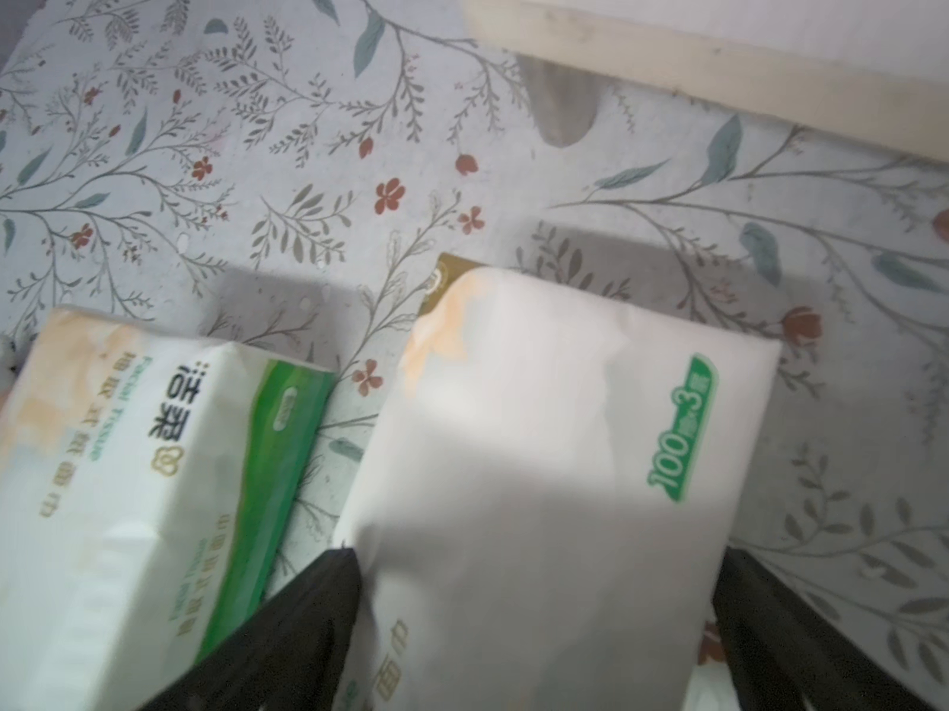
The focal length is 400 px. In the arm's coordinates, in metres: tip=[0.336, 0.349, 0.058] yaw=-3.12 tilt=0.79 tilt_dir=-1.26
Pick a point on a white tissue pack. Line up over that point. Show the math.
White tissue pack: at (509, 448)
Where the gripper would land: (570, 545)
Offset right in the image ≈ -0.002 m
Offset up in the image ≈ 0.026 m
Image right, in the arm's axes = (cos(yaw), sin(yaw)) = (cos(-3.12), sin(-3.12)) = (-1.000, -0.022)
Image up, in the arm's axes = (-sin(yaw), cos(yaw)) = (0.022, -1.000)
Move = offset right · image right + offset up · image up = -0.002 · (-1.000, -0.022) + 0.026 · (0.022, -1.000) = (0.003, -0.026) m
Target = tip + move = (0.336, 0.349) + (0.003, -0.026) = (0.339, 0.323) m
Distance to move = √(0.003² + (-0.026)²) = 0.026 m
Already lined up (within 0.02 m)? 0.026 ≥ 0.02, so no
